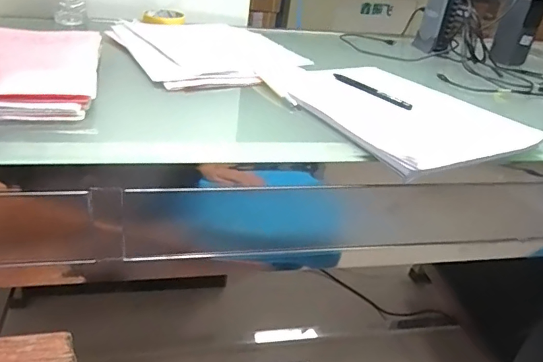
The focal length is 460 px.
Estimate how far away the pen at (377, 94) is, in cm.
64.4
